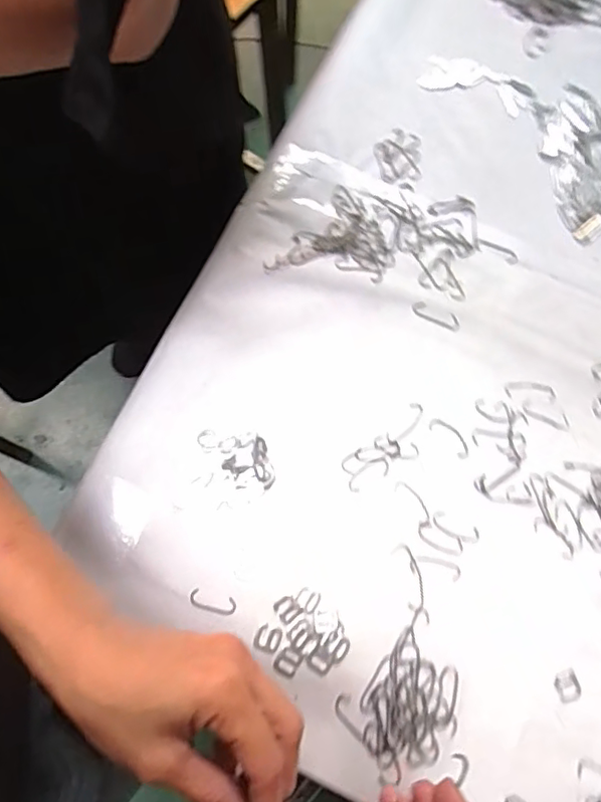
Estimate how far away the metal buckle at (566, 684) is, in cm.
42.1
